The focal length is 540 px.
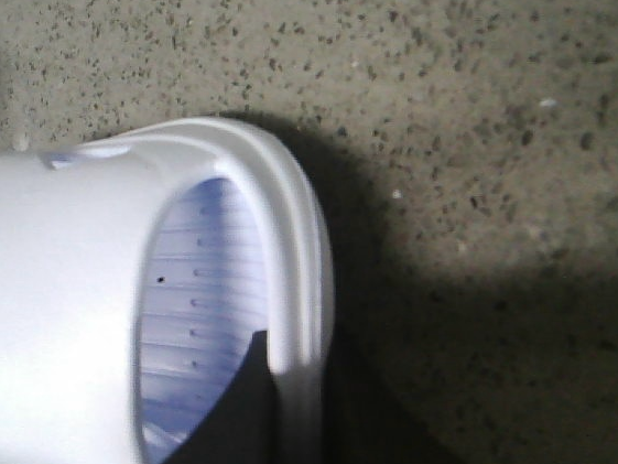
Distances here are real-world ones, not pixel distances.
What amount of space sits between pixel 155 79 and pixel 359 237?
95 mm

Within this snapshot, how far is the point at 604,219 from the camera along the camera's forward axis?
99 mm

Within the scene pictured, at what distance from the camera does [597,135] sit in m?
0.100

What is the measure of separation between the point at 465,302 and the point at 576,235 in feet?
0.084

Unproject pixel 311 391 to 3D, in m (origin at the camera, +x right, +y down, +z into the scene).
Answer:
(0.000, 0.027, 0.093)

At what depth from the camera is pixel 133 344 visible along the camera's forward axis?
11.2 centimetres

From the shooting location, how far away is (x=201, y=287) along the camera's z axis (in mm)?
148

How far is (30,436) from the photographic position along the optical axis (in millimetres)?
122

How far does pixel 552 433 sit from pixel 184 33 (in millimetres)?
148

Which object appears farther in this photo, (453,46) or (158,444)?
(158,444)

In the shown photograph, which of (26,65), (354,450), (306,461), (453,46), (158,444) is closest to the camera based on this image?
(354,450)

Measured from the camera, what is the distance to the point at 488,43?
11.2 cm

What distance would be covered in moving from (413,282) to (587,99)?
1.98 inches

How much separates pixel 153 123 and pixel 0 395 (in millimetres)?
94

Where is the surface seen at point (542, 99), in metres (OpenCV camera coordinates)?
(0.045, -0.026, 0.106)

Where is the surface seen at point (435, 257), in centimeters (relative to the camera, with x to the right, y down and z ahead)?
(2.8, 0.6, 11.9)

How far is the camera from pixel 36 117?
22.8cm

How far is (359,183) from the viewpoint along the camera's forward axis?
0.131 meters

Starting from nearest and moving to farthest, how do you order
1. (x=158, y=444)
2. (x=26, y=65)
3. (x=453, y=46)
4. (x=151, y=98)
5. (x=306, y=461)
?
(x=306, y=461) < (x=453, y=46) < (x=158, y=444) < (x=151, y=98) < (x=26, y=65)

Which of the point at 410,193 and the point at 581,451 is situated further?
the point at 410,193

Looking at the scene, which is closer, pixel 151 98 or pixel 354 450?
pixel 354 450

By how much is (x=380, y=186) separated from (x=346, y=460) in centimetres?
7.1

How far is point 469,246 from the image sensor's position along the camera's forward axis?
11.4 cm
